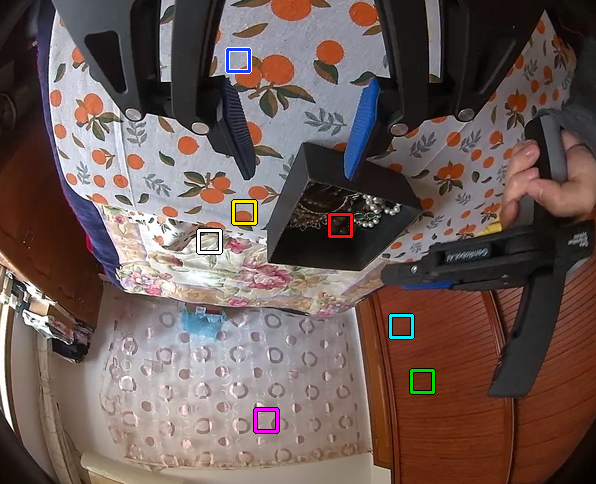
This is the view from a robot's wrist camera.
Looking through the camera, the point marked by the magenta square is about 150.1 cm away.
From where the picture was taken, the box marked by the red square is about 29.2 cm away.
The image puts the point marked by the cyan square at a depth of 112.2 cm.
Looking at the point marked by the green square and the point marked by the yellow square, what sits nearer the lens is the point marked by the yellow square.
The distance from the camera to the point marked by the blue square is 13.1 cm.
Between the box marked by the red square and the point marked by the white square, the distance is 62.0 cm.
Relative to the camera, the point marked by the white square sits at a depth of 79.1 cm.
